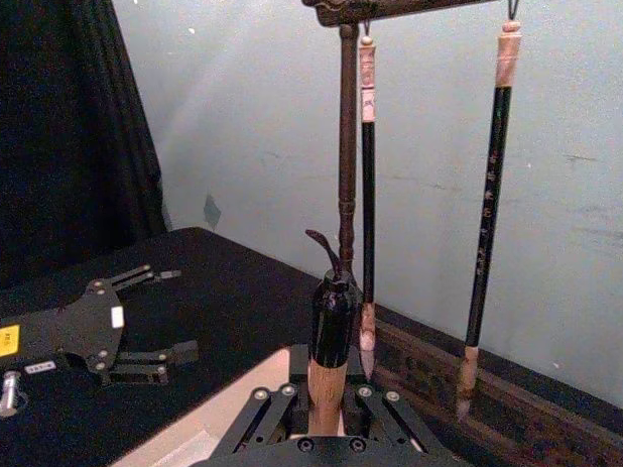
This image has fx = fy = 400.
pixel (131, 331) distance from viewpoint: 527mm
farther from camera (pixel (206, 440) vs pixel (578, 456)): pixel (206, 440)
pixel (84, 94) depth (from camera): 774mm
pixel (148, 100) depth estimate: 800mm
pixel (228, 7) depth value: 546mm
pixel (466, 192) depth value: 399mm
